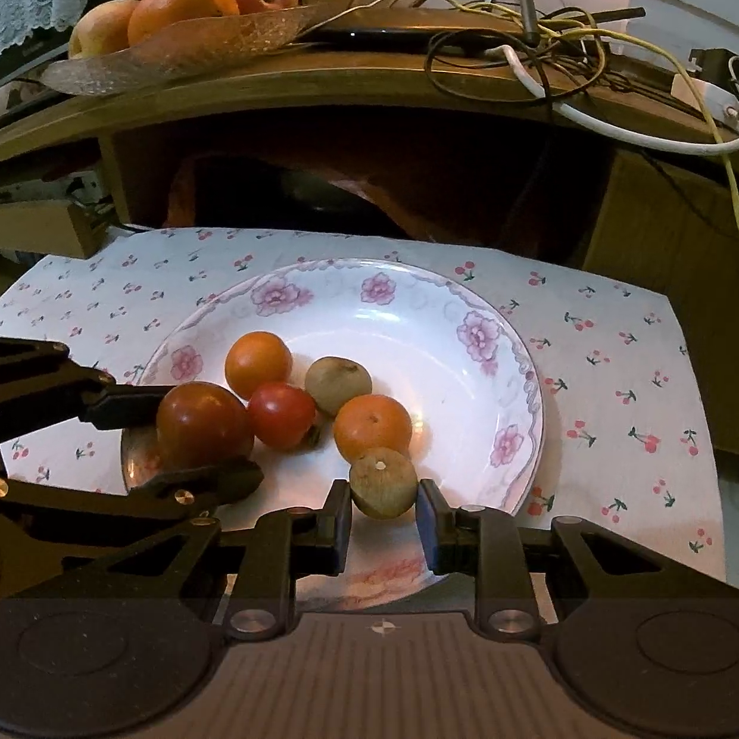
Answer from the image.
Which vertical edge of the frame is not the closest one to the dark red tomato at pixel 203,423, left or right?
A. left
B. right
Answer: B
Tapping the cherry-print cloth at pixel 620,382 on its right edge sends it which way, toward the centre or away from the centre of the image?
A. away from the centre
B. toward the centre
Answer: B
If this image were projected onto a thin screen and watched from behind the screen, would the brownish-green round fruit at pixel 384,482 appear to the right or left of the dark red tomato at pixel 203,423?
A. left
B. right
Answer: A
